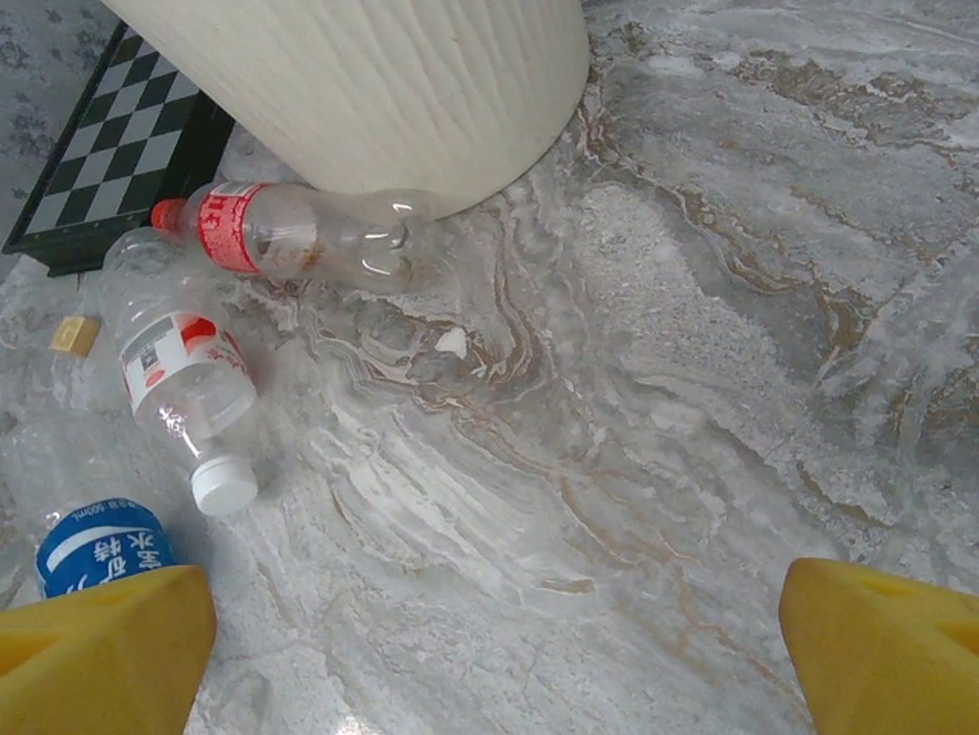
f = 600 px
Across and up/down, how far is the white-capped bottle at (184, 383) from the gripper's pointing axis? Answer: Go 17.7 cm left and 8.2 cm down.
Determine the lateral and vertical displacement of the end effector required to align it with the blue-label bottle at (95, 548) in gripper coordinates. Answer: It's 21.0 cm left and 14.8 cm down in the gripper's frame.
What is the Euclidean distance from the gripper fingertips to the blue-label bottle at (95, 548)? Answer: 31.1 cm from the fingertips.
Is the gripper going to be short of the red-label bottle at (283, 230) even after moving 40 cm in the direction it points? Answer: no
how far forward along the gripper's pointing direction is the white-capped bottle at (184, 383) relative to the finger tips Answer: Around 23.7 cm forward.
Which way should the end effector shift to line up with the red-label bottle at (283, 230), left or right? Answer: Left for the red-label bottle at (283, 230).
